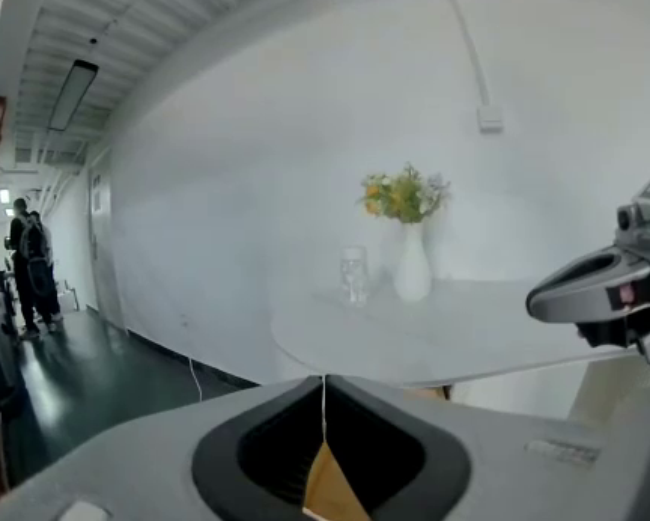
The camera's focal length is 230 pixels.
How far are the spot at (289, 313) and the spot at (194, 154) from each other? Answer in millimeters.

~1294 millimeters.

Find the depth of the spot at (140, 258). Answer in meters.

~1.633 meters.

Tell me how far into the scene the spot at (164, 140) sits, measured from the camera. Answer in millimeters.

~1376 millimeters.

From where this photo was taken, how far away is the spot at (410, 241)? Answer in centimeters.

~56.4 centimeters.

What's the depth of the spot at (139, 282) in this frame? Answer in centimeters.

~168.6 centimeters.

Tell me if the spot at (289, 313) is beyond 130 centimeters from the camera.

Nope.

